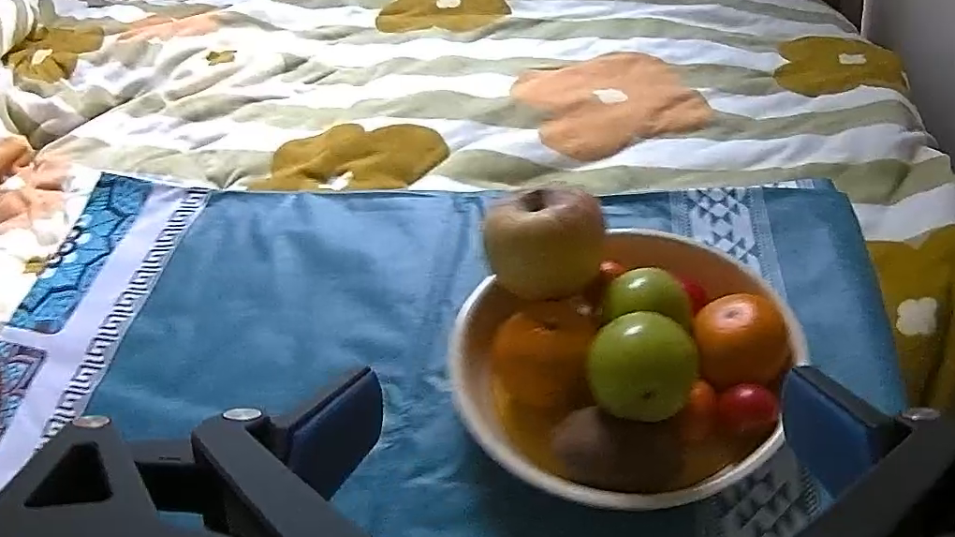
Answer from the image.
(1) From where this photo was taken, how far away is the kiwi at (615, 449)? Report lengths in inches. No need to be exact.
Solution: Close to 13 in.
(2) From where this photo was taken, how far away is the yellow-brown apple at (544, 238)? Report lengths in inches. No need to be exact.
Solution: Close to 15 in.
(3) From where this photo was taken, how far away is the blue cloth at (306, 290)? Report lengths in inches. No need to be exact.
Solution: Close to 19 in.
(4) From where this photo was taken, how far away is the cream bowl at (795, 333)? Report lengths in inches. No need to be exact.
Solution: Close to 15 in.
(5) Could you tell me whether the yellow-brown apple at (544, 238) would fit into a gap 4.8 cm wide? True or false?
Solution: False.
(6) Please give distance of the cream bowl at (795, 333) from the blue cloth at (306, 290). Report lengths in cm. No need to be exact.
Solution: 33 cm
